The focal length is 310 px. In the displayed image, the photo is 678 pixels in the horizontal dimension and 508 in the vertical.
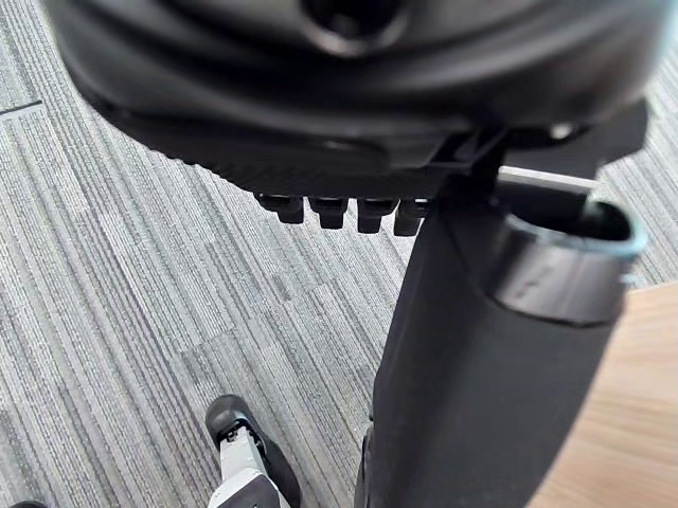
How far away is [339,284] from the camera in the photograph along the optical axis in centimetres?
55.0

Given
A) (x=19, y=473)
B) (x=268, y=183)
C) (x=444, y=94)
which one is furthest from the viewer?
(x=19, y=473)

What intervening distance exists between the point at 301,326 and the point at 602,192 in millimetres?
796

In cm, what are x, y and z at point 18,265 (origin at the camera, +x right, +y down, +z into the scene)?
(-47.8, -0.8, 44.5)

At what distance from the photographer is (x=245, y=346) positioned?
49.1 cm

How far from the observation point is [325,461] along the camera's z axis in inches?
18.68

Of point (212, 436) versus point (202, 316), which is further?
point (202, 316)

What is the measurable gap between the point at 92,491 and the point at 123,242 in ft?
1.12

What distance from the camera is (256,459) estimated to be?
1.128 feet

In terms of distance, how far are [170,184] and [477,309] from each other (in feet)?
1.95

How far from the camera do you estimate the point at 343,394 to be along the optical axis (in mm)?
505

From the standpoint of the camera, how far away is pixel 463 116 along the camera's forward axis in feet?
0.13

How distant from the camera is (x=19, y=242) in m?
0.45

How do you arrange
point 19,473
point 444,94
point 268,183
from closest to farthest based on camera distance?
1. point 444,94
2. point 268,183
3. point 19,473

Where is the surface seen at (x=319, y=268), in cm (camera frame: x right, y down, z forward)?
(-5.6, -0.4, 54.8)

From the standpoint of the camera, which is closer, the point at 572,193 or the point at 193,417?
the point at 572,193

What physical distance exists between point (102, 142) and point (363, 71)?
2.138 feet

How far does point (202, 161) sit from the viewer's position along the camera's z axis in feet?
0.17

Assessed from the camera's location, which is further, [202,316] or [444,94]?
[202,316]

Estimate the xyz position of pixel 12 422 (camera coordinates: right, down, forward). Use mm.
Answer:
(-447, 201, 401)

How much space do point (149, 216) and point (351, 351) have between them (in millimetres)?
391

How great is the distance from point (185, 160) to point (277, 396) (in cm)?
48.1

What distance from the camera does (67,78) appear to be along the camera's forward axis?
51.8cm
